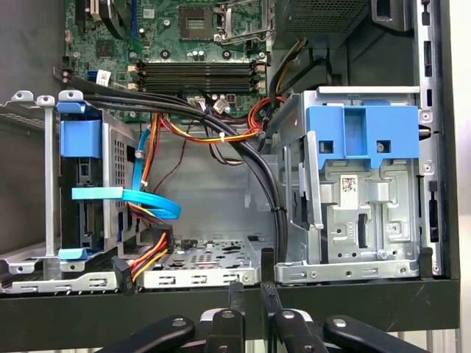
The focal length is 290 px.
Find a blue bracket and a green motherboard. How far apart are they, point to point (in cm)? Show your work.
Blue bracket: pixel (350, 132), depth: about 21.1 cm
Green motherboard: pixel (171, 31), depth: about 35.4 cm
Difference in the image plane: about 22.0 cm
Depth difference = 35.4 - 21.1 = 14.3 cm
Straight-line distance = sqrt(difference in the image plane^2 + depth difference^2) = sqrt(22.0^2 + 14.3^2) = 26.2 cm
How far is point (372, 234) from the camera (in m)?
0.216
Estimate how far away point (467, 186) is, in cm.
20.4
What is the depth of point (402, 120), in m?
0.209
